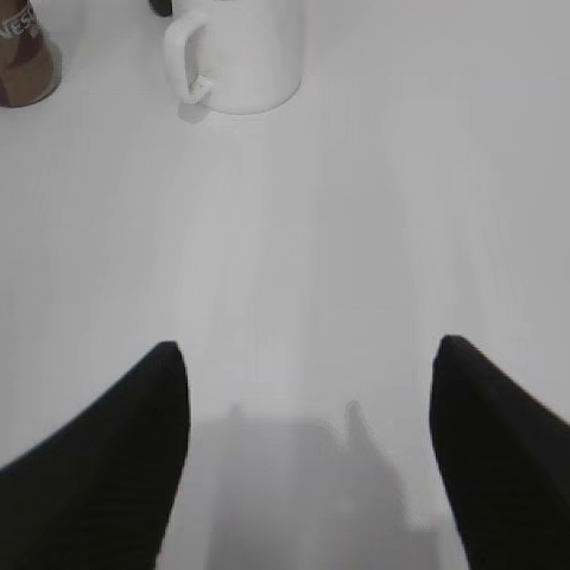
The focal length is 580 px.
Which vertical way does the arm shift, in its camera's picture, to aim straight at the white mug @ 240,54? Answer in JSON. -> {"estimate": "up"}
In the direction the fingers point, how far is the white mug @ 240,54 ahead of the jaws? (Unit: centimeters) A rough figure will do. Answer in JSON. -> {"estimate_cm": 28}
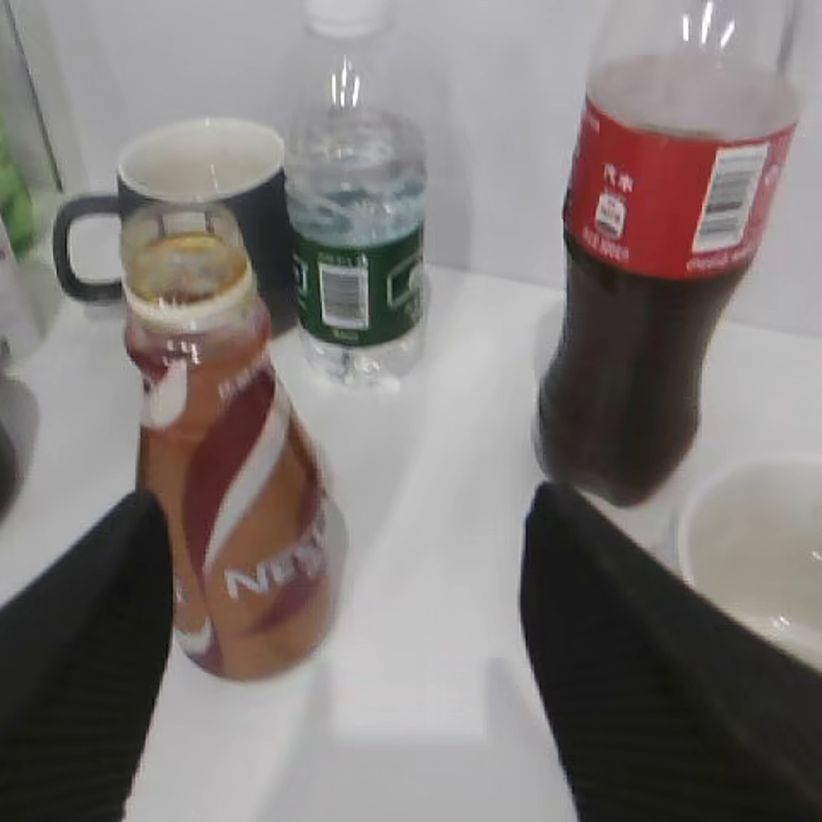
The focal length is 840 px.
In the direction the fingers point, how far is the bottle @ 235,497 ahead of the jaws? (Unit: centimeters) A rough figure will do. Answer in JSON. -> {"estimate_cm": 8}
